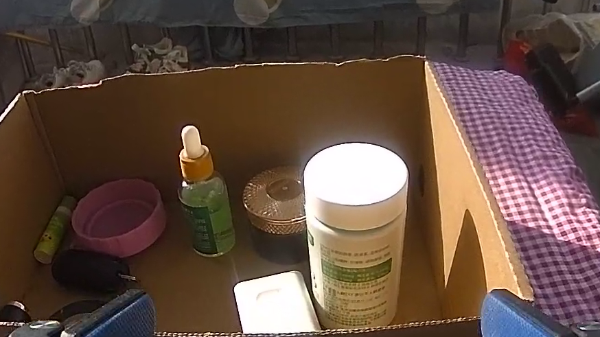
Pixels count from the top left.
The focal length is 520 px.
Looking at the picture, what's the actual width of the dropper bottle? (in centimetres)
Roughly 3.0 centimeters.
